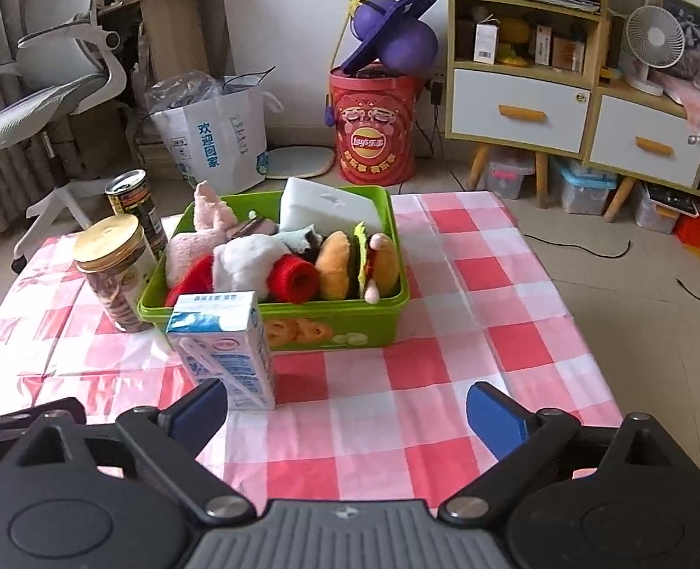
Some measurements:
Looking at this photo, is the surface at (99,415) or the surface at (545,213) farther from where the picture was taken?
surface at (545,213)
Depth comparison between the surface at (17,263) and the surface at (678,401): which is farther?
surface at (17,263)
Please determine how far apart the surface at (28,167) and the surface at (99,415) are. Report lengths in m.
1.590
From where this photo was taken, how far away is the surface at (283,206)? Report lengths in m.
0.399
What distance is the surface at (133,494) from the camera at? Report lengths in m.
0.053
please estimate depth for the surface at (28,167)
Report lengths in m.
1.281
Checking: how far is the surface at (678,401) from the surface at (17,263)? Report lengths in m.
1.867
